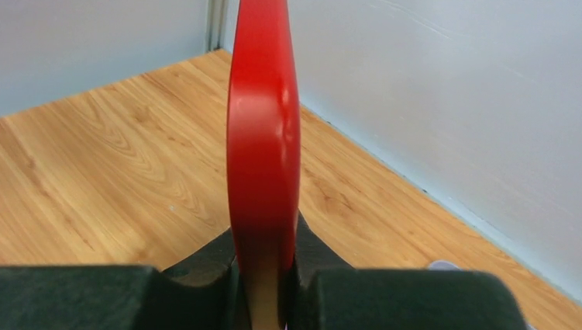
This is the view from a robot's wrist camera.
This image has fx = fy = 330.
| which nearer the surface at (107, 47) vs the surface at (219, 67) | the surface at (107, 47) |
| lens-to-surface at (18, 17) distance | 47 centimeters |
| real distance the surface at (107, 47) to the surface at (337, 229) | 52 centimeters |
| viewer distance to the surface at (337, 229) | 50 centimeters |
| the surface at (409, 42) observed depth | 52 centimeters |
| the surface at (130, 69) z-depth | 66 centimeters |
